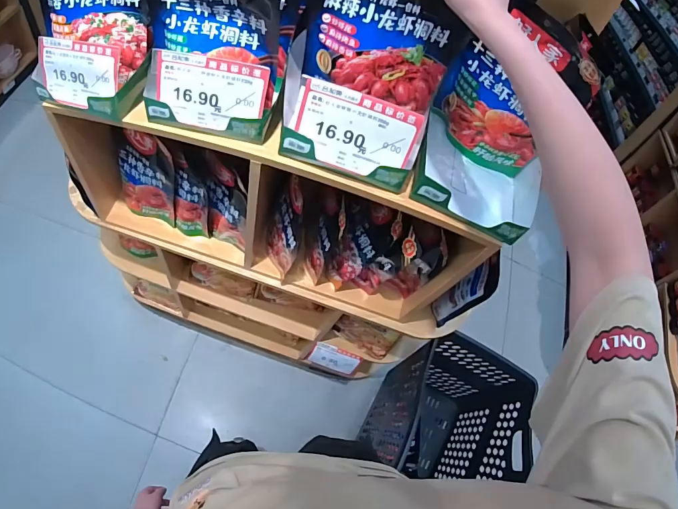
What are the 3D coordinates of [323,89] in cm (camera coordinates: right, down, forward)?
(-1.2, -19.0, 45.0)

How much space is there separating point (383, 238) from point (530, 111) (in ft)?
1.47

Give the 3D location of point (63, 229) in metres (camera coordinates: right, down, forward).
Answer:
(-1.009, -0.112, 1.280)

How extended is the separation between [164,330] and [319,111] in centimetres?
117.4

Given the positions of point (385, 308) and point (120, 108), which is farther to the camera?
point (385, 308)

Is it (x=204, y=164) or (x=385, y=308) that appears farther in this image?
(x=385, y=308)

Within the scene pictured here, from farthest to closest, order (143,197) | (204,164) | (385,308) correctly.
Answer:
(385,308)
(143,197)
(204,164)

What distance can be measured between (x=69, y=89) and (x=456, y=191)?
0.57 m

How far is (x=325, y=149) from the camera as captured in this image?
49.9 centimetres

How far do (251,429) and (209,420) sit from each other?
0.16 metres

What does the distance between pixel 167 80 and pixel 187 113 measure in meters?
0.05

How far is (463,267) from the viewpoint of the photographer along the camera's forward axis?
0.65 metres

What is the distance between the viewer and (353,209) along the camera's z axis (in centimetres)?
77.7

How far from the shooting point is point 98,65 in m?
0.43

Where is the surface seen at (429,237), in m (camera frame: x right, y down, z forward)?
(0.152, -0.029, 0.680)

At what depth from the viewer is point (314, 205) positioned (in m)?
0.78

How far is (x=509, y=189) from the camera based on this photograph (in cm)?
59.0

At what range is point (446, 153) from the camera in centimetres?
58.5

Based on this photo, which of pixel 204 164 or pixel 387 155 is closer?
pixel 387 155

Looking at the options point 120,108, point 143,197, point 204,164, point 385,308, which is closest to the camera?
point 120,108

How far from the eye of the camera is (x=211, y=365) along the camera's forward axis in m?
1.39

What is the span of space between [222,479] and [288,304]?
0.71 m

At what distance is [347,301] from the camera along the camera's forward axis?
2.889 feet
